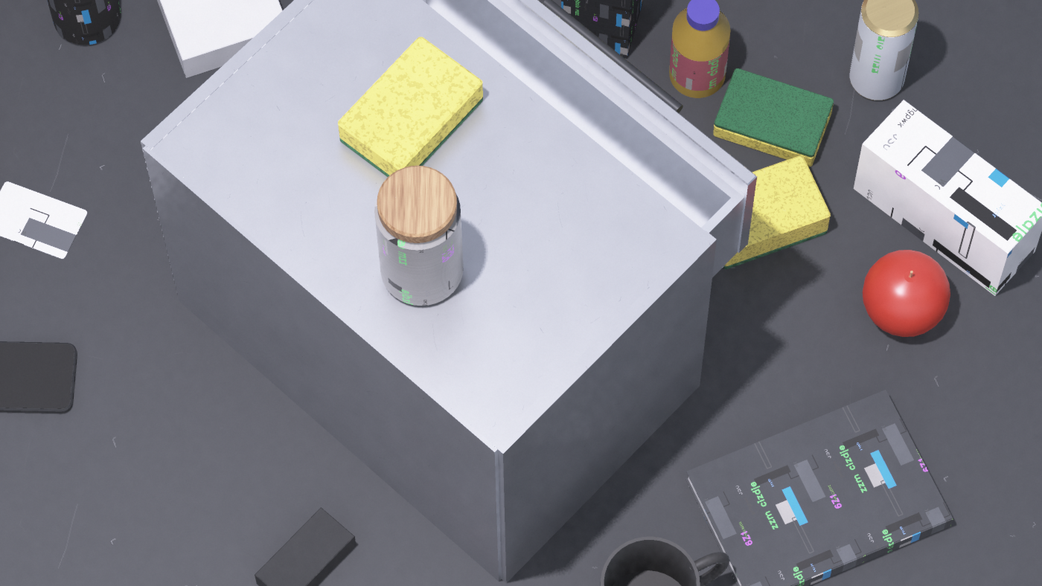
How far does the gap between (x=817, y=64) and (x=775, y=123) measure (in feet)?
0.305

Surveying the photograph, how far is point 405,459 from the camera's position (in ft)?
9.498

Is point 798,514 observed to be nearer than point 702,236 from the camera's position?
No

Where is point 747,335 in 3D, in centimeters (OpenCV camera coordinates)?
(21.0, 4.0, 306.2)

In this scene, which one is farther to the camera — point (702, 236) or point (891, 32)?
point (891, 32)

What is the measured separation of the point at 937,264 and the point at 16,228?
0.860 m

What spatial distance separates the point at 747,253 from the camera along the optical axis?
307.4 cm

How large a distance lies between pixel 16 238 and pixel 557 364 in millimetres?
651

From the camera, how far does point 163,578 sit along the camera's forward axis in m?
2.966

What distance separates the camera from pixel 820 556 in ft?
9.684

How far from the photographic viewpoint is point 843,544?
9.699ft

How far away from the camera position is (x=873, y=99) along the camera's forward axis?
10.355 ft

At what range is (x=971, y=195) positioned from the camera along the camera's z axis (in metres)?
3.015

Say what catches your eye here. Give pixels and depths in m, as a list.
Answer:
- sponge (411, 108): 2.768 m

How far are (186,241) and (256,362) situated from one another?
176mm

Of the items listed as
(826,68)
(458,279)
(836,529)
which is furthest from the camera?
(826,68)

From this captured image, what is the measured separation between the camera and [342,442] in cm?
301.4

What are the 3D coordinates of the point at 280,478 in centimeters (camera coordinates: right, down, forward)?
(-21.9, 16.9, 300.5)
